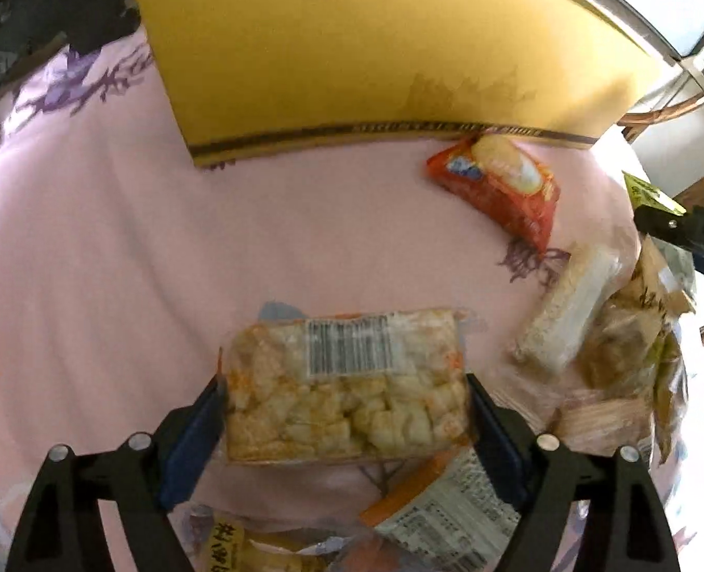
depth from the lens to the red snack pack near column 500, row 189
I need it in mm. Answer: 155 mm.
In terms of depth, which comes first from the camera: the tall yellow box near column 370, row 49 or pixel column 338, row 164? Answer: The tall yellow box near column 370, row 49.
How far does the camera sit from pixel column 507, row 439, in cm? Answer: 7.4 cm.
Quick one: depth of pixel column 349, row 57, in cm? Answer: 10.5 cm.
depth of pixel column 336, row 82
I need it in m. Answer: 0.118 m.
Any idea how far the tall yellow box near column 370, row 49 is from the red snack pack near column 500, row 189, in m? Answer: 0.100 m.
